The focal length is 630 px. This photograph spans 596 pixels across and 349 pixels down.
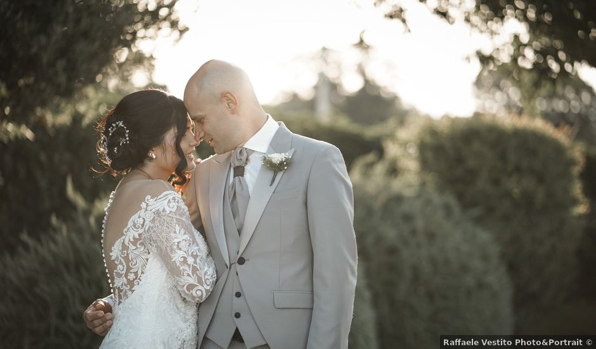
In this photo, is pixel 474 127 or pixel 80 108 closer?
pixel 80 108

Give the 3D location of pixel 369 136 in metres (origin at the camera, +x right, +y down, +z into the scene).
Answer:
(1.75, -0.92, 15.35)

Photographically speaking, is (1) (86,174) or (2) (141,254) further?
(1) (86,174)

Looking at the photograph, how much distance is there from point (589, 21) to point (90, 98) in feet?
12.3

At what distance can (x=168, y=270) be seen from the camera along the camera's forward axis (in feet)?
10.4

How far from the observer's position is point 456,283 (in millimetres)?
7387

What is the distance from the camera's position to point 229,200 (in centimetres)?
323

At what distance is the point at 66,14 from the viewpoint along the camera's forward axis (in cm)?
383

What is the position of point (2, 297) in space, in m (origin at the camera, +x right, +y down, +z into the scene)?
(-2.27, 0.94, 4.82)

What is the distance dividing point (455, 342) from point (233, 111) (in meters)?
5.01

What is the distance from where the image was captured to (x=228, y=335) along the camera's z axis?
3.09 m

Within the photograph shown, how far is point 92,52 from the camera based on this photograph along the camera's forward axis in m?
4.02

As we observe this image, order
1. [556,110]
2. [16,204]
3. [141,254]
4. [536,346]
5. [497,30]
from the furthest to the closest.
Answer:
[556,110]
[536,346]
[16,204]
[497,30]
[141,254]

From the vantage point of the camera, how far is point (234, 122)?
10.8 ft

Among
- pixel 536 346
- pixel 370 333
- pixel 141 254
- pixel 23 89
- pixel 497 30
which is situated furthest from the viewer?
pixel 536 346

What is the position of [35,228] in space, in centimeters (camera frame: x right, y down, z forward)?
(-303, 63, 723)

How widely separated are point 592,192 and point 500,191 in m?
4.18

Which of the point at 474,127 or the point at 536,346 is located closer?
the point at 536,346

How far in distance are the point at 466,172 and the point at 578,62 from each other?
5.48 metres

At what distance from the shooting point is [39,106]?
4227 millimetres

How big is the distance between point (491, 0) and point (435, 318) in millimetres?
4021

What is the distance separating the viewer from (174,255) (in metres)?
3.10

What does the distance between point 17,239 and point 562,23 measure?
5838 mm
